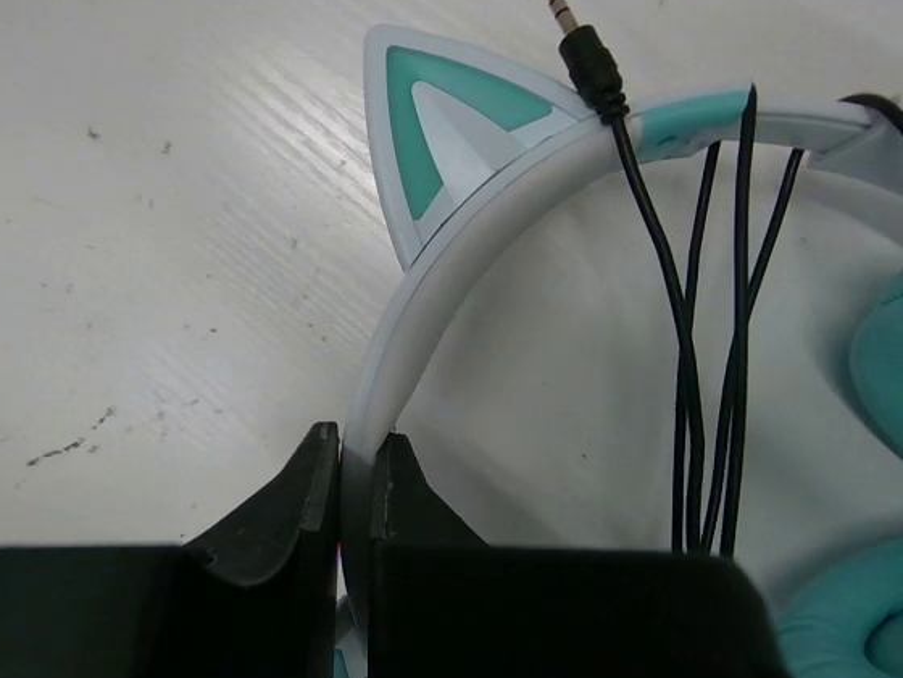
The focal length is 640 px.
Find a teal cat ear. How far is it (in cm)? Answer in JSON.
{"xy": [453, 108], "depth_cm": 13.5}
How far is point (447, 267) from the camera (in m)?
0.129
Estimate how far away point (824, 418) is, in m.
0.182
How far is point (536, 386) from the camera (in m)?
0.192
